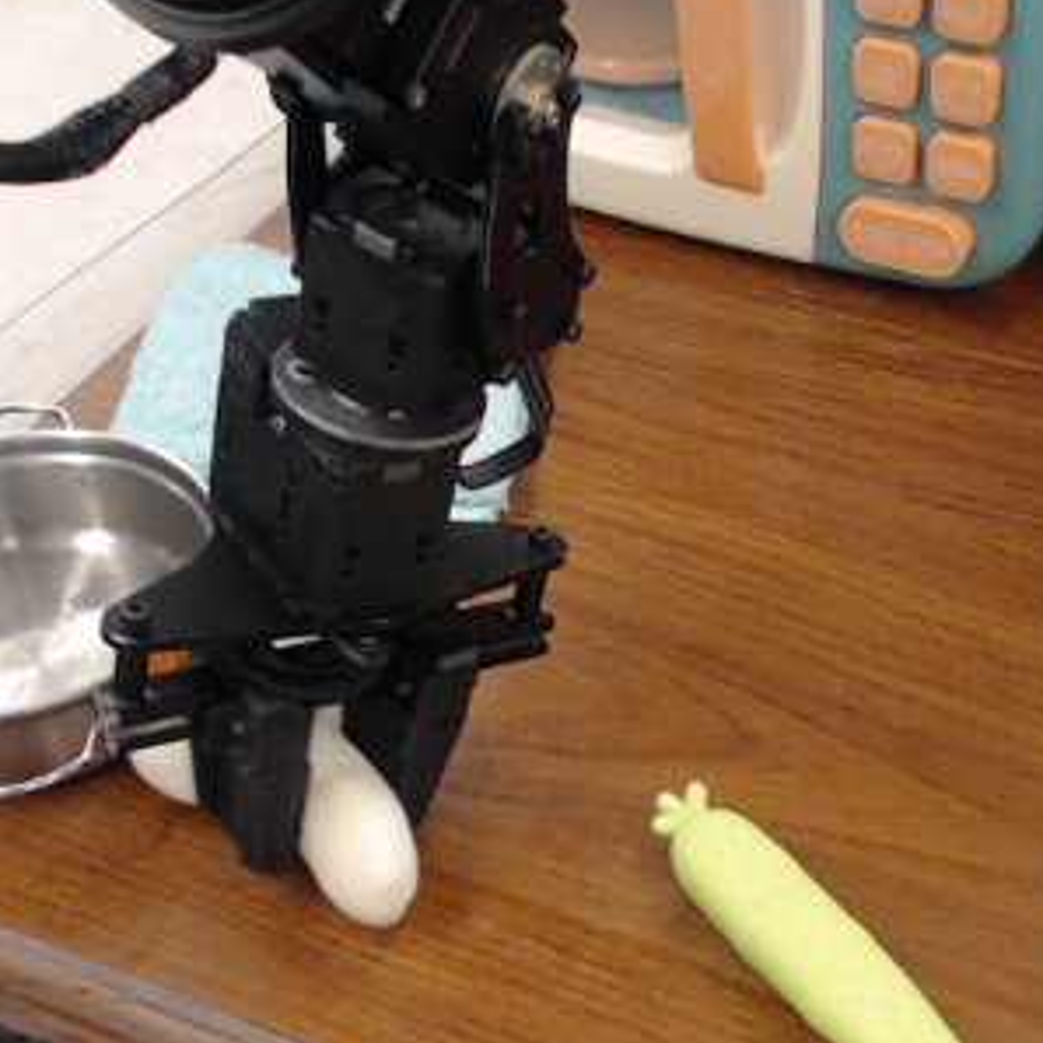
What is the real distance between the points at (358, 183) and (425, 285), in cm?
2.9
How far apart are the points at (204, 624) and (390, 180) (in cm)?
8.9
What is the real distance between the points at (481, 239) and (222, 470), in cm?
9.2
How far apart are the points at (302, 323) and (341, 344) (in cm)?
0.8
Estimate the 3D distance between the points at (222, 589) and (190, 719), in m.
0.026
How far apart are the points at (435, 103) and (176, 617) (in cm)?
11.9
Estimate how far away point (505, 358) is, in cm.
38.7
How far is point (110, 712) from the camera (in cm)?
40.3
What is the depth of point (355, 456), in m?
0.384
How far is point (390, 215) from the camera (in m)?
0.376
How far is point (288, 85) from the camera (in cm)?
33.2
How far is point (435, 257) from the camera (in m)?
0.368
